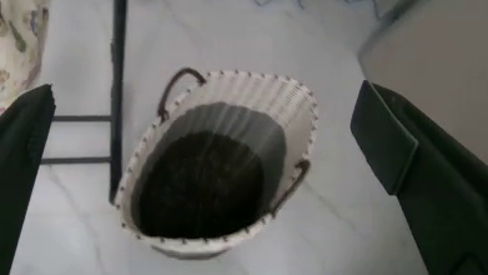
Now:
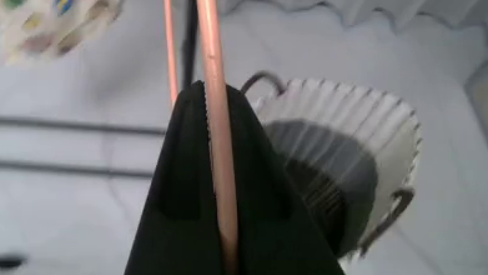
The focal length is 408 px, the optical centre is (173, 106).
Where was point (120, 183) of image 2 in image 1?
[60, 169]
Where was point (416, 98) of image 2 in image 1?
[317, 71]
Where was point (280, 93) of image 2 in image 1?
[202, 83]
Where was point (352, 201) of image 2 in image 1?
[267, 168]
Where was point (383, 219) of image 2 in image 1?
[289, 186]
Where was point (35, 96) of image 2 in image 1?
out of view
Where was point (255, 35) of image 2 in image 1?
[177, 17]
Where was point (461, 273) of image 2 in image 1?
[354, 214]
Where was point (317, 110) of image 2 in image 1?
[234, 94]
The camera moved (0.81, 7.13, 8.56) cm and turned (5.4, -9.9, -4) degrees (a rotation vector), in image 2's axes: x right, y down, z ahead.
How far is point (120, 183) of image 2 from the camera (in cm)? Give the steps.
In image 1: (60, 169)
Lens distortion: small
With the camera's turn undone = (60, 169) rotated by (-5.4, 9.9, 4) degrees = (126, 201)
Shift in y = 201 - 183 = 18 px
Pixels from centre = 201 - 106 = 95 px
Depth = (focal length * move down - pixels from centre * move ahead) / shift = (408 * 7.13 - 95 * 8.56) / 18 = (2909.04 - 813.2) / 18 = 2095.84 / 18 = 116.4 cm
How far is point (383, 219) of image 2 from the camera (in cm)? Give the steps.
In image 1: (289, 186)
Lens distortion: small
With the camera's turn undone = (289, 186) rotated by (-5.4, 9.9, 4) degrees = (366, 245)
Shift in y = 245 - 219 = 26 px
Pixels from centre = 245 - 106 = 139 px
Depth = (focal length * move down - pixels from centre * move ahead) / shift = (408 * 7.13 - 139 * 8.56) / 26 = (2909.04 - 1189.84) / 26 = 1719.2 / 26 = 66.1 cm
